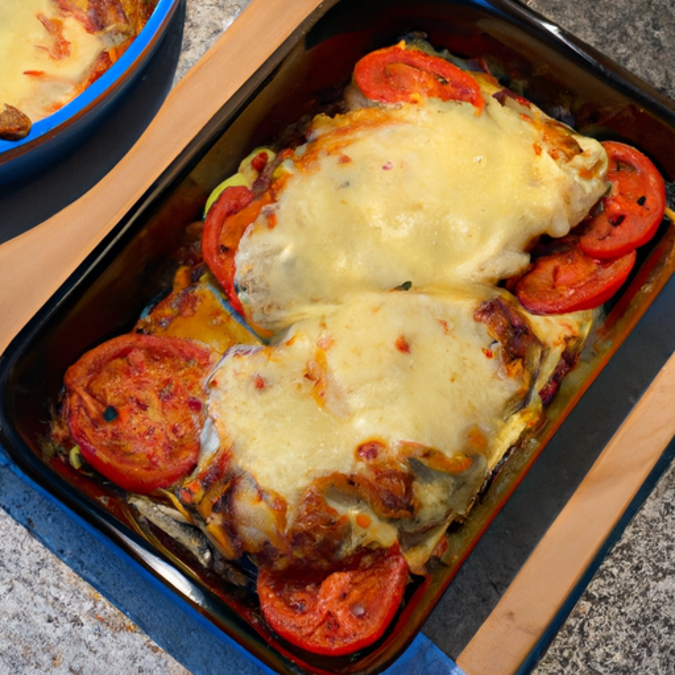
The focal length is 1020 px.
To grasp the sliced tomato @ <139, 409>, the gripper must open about 6.5 cm.
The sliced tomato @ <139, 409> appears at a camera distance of 42.5 cm.
